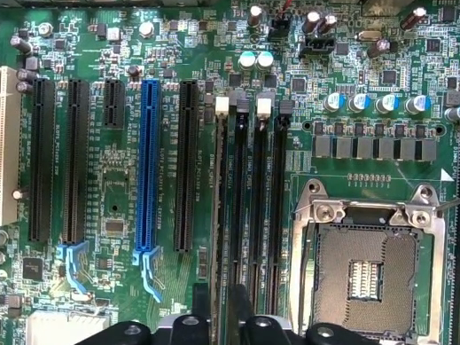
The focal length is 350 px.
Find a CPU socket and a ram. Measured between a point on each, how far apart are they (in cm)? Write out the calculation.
CPU socket: at (370, 270), depth ≈ 18.1 cm
Ram: at (217, 212), depth ≈ 18.6 cm
Gap across the image ≈ 8.5 cm
Depth gap = 18.6 - 18.1 = 0.5 cm
Straight-line distance = sqrt(gap across the image^2 + depth gap^2) = sqrt(8.5^2 + 0.5^2) = 8.5 cm
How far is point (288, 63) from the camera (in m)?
0.18
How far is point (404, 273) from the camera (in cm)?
17.9
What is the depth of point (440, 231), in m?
0.18
